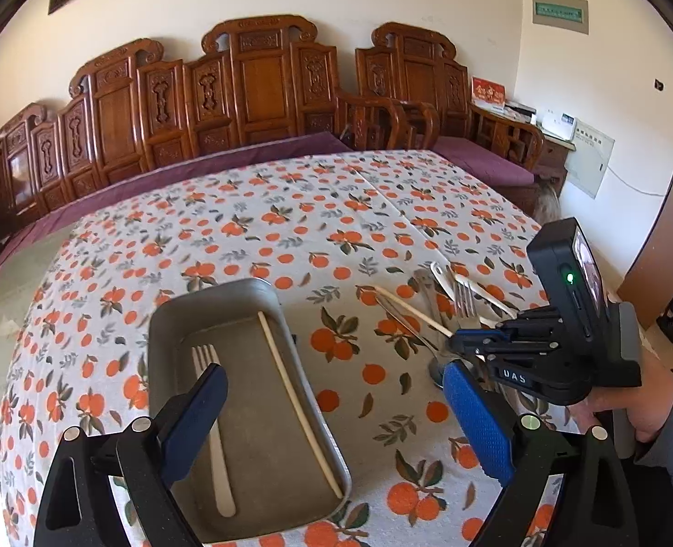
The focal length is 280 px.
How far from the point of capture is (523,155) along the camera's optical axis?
3.614 ft

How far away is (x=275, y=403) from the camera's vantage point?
0.22 metres

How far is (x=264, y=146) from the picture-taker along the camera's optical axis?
3.521ft

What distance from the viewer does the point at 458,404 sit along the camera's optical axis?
0.306 ft

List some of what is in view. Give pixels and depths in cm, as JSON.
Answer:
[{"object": "white-handled fork", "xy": [220, 476], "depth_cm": 16.1}, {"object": "metal tray", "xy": [244, 415], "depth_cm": 20.6}, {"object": "orange-print tablecloth", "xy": [318, 214], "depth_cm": 44.8}]

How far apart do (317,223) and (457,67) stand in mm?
1547

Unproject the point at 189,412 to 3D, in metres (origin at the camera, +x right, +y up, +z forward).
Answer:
(-0.048, -0.045, 0.076)

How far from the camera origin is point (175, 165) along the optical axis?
997 millimetres

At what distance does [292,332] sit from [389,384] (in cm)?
10.8

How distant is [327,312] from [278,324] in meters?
0.06

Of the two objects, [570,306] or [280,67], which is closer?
[570,306]

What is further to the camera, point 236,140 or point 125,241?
point 236,140

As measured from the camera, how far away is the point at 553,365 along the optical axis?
13.5 centimetres

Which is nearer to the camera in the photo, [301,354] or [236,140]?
[301,354]

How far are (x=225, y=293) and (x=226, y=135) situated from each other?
1.11 m

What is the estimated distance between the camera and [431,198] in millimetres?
508

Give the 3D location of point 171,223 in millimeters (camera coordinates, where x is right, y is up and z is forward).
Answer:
(-292, 92, 436)

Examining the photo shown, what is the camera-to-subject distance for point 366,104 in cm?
88.3
